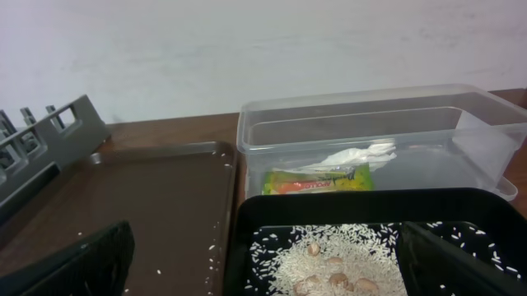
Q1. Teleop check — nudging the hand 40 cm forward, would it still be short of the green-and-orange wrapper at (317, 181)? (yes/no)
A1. no

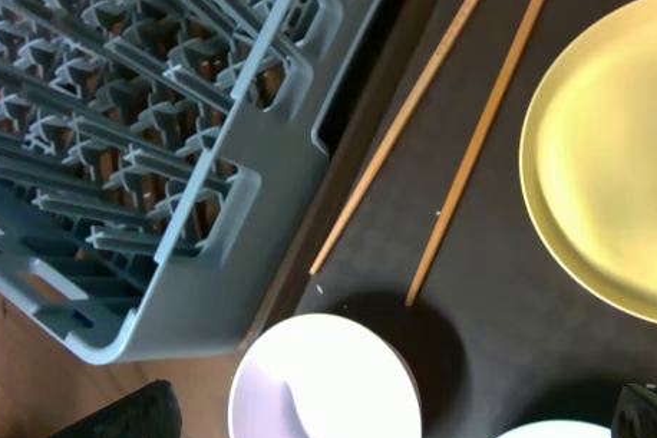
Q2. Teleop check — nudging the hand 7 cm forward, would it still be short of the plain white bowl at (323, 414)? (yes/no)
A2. yes

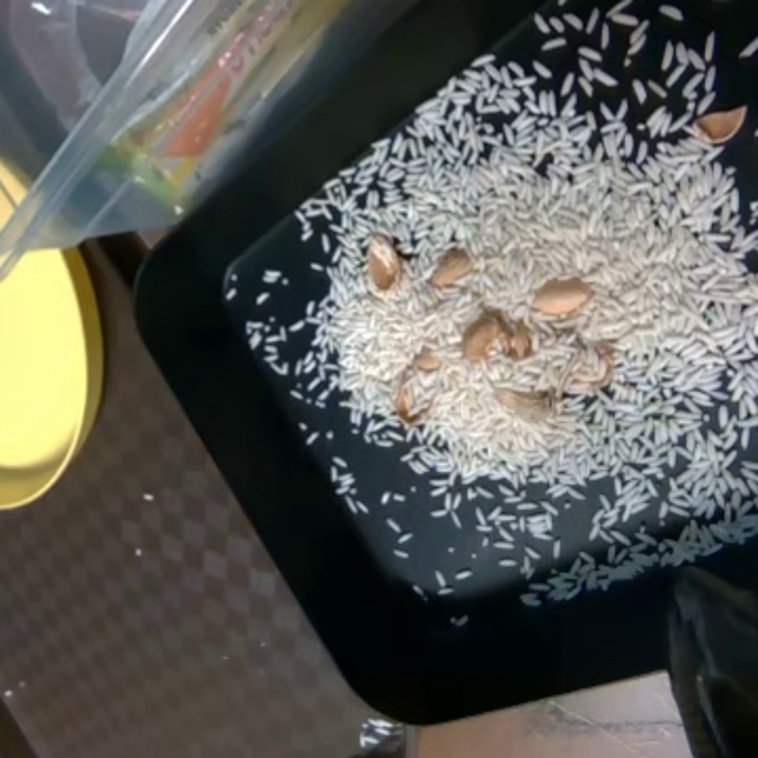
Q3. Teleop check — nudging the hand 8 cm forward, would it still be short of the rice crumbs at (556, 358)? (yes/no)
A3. yes

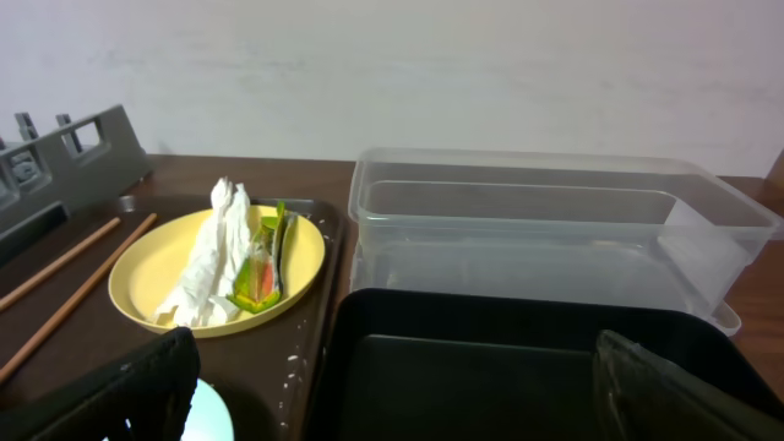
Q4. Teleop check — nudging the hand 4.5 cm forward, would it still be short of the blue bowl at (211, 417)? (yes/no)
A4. yes

